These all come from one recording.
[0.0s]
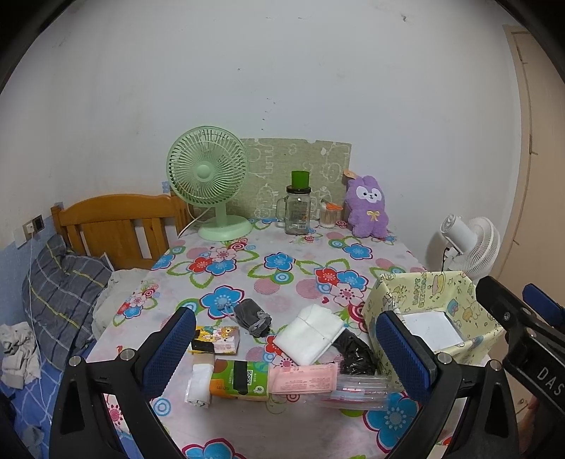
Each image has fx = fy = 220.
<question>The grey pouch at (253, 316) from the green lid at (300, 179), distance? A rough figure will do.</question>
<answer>42 centimeters</answer>
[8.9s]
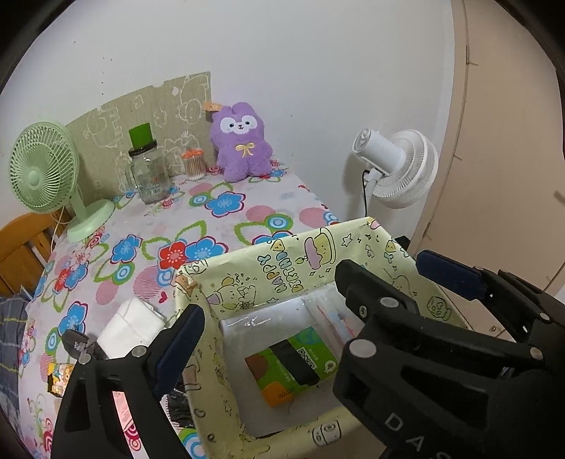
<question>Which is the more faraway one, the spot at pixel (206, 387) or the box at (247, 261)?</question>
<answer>The box at (247, 261)</answer>
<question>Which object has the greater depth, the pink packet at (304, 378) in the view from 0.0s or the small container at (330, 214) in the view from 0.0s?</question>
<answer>The small container</answer>
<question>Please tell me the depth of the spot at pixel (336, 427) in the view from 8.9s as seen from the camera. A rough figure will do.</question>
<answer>8 centimeters</answer>
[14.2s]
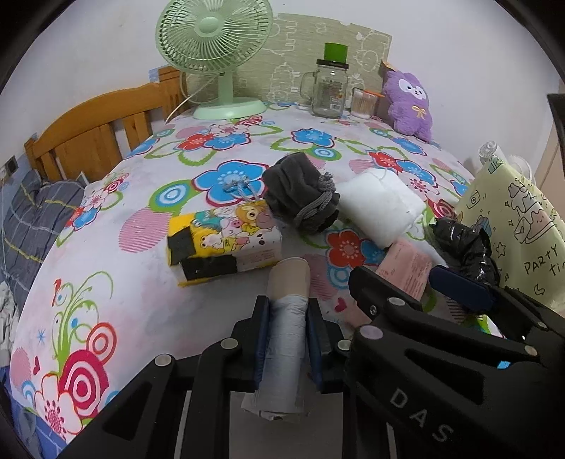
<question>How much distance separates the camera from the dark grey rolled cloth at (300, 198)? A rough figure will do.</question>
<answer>15 centimeters</answer>
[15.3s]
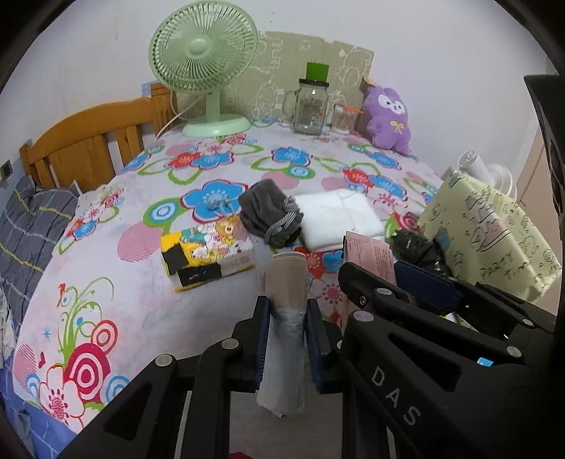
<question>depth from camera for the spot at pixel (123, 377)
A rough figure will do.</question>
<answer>10 centimeters</answer>
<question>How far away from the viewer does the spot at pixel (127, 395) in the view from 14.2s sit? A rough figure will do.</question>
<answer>4 centimeters</answer>
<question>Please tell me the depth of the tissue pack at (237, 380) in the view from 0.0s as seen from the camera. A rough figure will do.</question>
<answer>23 centimeters</answer>
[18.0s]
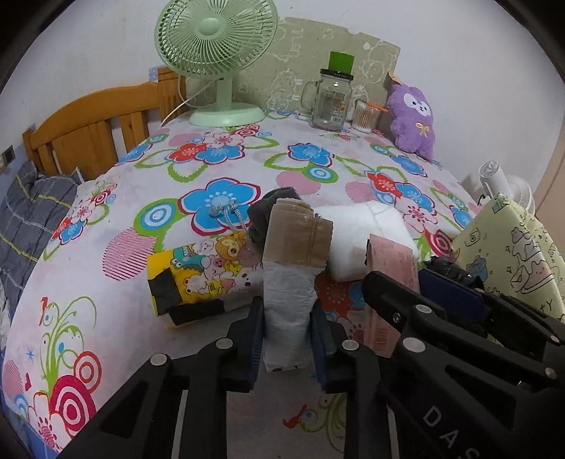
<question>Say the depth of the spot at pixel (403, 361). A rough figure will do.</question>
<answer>4 centimeters</answer>
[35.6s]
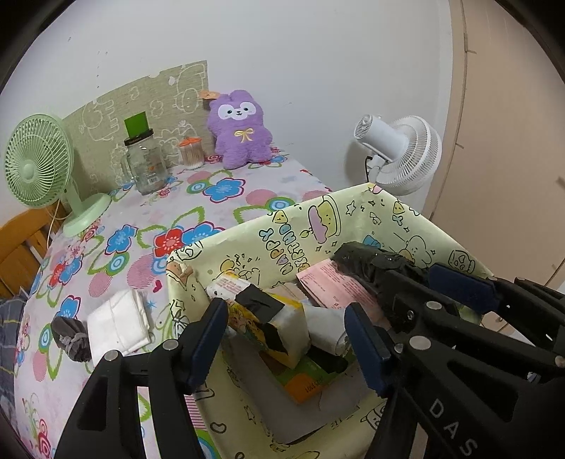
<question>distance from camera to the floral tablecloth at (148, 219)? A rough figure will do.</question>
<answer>35 centimeters</answer>
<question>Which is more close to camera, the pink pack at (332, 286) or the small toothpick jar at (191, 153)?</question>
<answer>The pink pack</answer>
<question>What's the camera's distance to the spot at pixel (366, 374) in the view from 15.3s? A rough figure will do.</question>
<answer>5 centimeters</answer>
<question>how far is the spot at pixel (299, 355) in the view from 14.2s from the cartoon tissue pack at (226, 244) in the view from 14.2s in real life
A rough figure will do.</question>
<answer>8 centimeters</answer>
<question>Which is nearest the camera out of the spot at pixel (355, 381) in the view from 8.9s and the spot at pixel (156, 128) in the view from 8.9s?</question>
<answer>The spot at pixel (355, 381) in the view from 8.9s</answer>
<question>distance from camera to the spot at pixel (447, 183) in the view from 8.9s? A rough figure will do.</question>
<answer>85 centimeters</answer>
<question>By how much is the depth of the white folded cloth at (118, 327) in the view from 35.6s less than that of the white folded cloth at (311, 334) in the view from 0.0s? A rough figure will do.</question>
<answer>12 centimeters</answer>
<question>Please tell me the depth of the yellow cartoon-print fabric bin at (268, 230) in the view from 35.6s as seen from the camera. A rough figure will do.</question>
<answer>17 centimeters</answer>
